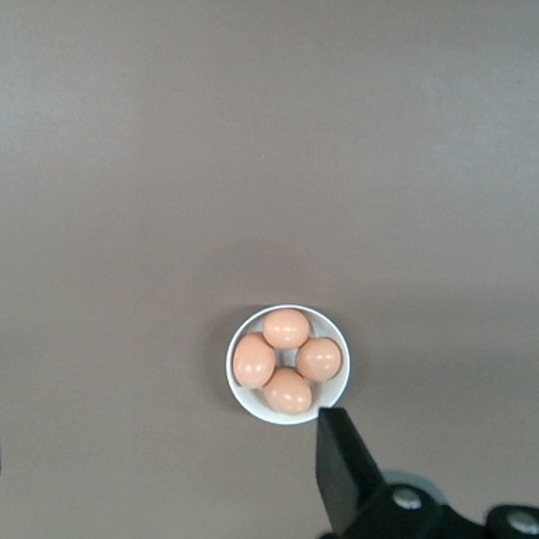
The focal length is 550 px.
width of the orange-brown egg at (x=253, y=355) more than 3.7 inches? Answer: nope
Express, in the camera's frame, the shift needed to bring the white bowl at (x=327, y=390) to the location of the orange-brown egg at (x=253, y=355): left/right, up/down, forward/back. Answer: 2.9 inches to the left, 1.4 inches up, 0.3 inches back
